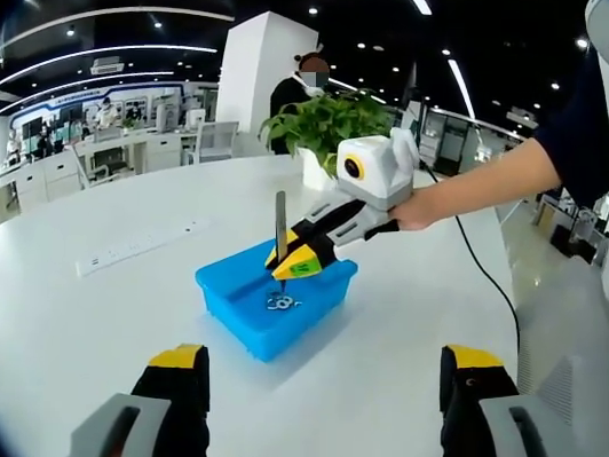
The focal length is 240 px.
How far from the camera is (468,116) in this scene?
13.904 feet

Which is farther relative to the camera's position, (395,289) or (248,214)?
(248,214)

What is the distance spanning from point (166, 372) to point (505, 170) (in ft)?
1.131

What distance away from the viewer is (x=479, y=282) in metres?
0.376

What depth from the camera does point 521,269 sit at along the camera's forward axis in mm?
2092

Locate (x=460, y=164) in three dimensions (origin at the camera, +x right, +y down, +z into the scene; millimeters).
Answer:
(3651, -1577, 4723)

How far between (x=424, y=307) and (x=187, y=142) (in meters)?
2.937

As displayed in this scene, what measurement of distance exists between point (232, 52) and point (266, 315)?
4.018m

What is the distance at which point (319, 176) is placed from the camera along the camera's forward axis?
29.45 inches

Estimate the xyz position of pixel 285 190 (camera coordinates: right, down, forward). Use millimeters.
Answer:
(-58, -115, 732)

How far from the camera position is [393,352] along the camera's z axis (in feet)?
0.774

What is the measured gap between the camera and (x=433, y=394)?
0.591 feet

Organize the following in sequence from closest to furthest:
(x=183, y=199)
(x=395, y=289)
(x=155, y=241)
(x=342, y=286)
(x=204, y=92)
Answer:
1. (x=342, y=286)
2. (x=395, y=289)
3. (x=155, y=241)
4. (x=183, y=199)
5. (x=204, y=92)

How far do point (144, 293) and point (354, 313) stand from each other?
28.5 cm

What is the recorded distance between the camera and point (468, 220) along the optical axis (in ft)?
2.413

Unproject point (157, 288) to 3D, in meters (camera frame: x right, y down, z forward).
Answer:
(-0.206, 0.079, 0.285)

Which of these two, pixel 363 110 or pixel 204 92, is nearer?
pixel 363 110

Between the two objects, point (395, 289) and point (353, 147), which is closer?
point (353, 147)

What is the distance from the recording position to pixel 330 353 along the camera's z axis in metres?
0.233

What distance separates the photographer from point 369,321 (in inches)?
11.09

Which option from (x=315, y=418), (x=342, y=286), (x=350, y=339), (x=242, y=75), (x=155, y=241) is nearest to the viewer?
(x=315, y=418)

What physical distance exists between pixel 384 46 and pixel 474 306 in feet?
14.959

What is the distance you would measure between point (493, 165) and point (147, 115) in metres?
6.207
